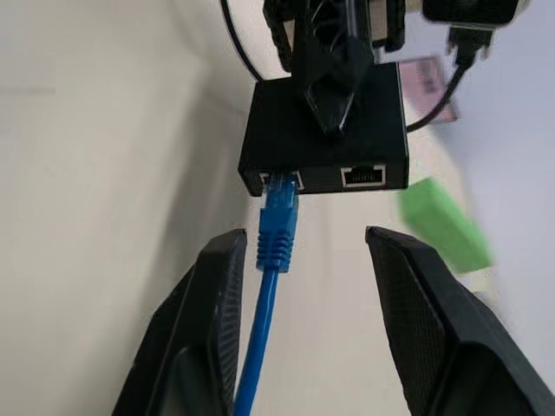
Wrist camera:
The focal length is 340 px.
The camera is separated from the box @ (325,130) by 125 millimetres.
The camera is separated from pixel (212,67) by 261 millimetres.
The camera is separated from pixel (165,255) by 174 millimetres.
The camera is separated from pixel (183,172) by 203 millimetres.
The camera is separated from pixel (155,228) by 175 millimetres.
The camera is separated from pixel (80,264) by 142 millimetres.
